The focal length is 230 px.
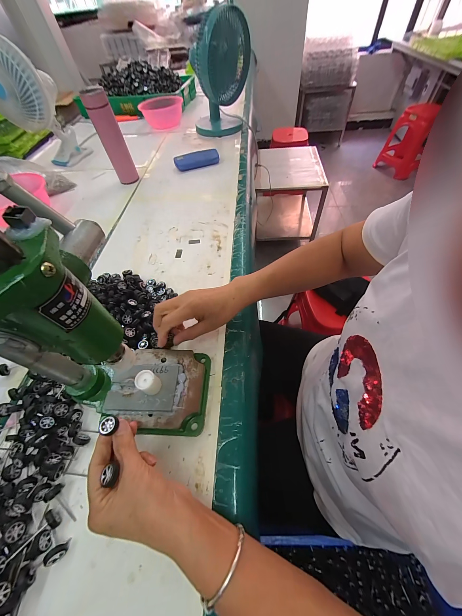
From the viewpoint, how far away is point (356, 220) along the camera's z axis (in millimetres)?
1946

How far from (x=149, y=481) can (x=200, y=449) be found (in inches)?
3.81

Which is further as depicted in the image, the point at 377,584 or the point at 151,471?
the point at 377,584

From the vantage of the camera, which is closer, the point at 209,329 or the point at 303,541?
the point at 209,329

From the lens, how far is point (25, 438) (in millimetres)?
316

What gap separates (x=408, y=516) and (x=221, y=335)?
0.288m

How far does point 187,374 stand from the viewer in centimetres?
33.1

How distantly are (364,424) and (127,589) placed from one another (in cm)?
30.0

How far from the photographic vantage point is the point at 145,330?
1.272 feet

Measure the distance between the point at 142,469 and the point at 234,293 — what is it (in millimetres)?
238

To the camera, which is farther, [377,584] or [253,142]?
[253,142]

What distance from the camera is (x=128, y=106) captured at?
3.480 feet

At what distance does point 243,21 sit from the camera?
0.780 metres

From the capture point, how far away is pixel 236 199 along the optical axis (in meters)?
0.627

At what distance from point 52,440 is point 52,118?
0.983 meters

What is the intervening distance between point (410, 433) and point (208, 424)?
0.763 feet

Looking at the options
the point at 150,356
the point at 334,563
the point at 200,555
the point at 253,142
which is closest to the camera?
the point at 200,555

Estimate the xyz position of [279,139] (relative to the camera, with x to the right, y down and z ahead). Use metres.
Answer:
(0.355, -1.247, 1.653)

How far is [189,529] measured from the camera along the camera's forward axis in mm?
204

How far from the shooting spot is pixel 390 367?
0.211 meters

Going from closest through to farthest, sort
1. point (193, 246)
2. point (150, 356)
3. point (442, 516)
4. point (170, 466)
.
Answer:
point (442, 516) < point (170, 466) < point (150, 356) < point (193, 246)

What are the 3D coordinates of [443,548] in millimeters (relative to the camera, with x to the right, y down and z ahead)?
(139, 157, 150)

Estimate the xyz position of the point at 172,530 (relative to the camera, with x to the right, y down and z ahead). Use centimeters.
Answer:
(-5.2, 19.5, 20.1)
